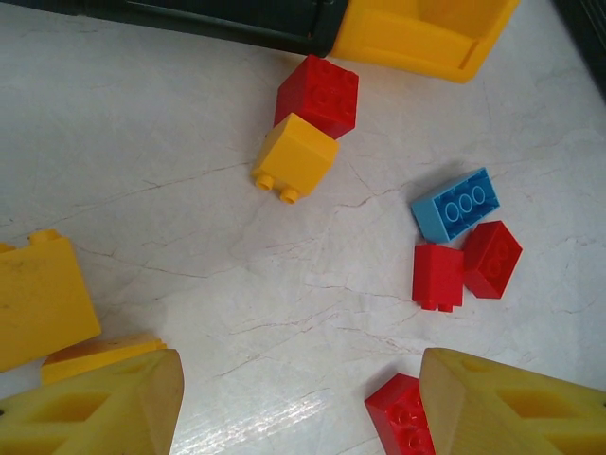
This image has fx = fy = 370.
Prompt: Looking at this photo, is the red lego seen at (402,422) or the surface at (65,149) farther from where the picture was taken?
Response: The red lego seen at (402,422).

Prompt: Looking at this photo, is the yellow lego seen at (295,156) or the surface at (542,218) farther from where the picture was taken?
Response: The surface at (542,218).

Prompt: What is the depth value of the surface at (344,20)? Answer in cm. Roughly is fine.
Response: Approximately 20 centimetres.

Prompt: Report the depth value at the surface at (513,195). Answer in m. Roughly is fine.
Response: Approximately 0.32 metres.

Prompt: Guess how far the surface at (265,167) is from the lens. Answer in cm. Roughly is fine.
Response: Approximately 19 centimetres.

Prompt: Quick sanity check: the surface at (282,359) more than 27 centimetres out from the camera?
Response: No.

